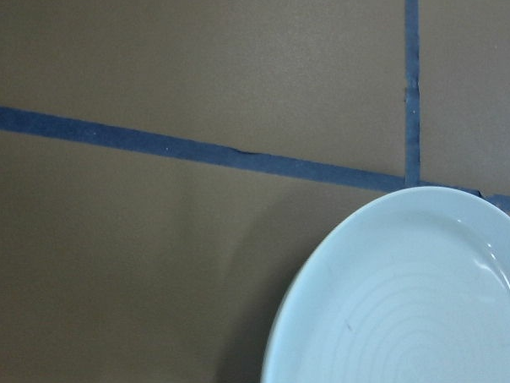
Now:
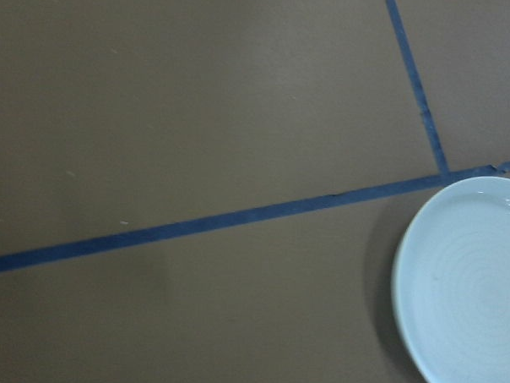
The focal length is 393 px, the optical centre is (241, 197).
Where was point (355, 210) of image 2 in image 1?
[263, 182]
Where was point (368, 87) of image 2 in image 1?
[344, 20]
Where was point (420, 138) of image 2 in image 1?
[394, 117]
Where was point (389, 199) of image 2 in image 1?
[319, 186]
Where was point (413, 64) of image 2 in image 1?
[416, 18]
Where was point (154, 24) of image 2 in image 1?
out of view
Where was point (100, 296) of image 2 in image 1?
out of view
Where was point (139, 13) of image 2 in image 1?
out of view
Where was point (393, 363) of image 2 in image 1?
out of view
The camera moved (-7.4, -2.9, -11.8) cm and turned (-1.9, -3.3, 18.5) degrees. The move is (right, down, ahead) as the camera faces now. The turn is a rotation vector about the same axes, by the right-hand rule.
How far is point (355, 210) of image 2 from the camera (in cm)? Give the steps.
In image 1: (263, 182)
Lens distortion: small
With the camera's turn undone = (263, 182) rotated by (1.9, 3.3, -18.5) degrees = (277, 159)
Parallax in x = 277 - 355 = -78 px
Pixels from centre = 277 - 241 = 36 px
Depth = (focal length * move right - pixels from centre * move ahead) / parallax = (393 * (-7.4) - 36 * (-11.8)) / (-78) = (-2908.2 - (-424.8)) / (-78) = -2483.4 / (-78) = 31.8 cm
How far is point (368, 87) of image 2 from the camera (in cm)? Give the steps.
In image 1: (344, 20)
Lens distortion: small
With the camera's turn undone = (344, 20) rotated by (1.9, 3.3, -18.5) degrees = (304, -26)
Parallax in y = -26 - 87 = -113 px
Pixels from centre = -26 - 197 = -223 px
Depth = (focal length * move down - pixels from centre * move ahead) / parallax = (393 * (-2.9) - (-223) * (-11.8)) / (-113) = (-1139.7 - 2631.4) / (-113) = -3771.1 / (-113) = 33.4 cm
